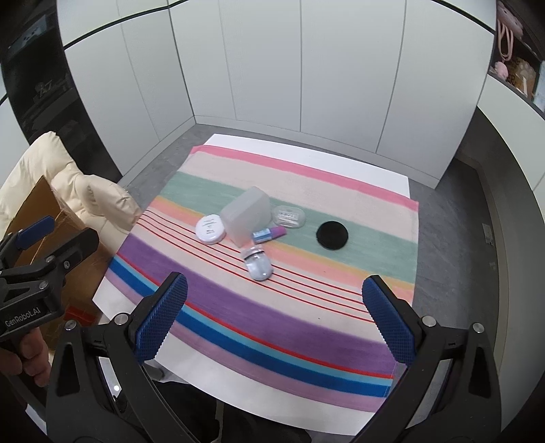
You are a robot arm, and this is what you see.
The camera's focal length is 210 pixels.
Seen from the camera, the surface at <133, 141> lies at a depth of 107.6 cm.
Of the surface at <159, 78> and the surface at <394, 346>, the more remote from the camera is the surface at <159, 78>.
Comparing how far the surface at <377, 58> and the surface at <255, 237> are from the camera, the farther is the surface at <377, 58>.
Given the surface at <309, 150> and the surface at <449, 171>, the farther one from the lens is the surface at <449, 171>.
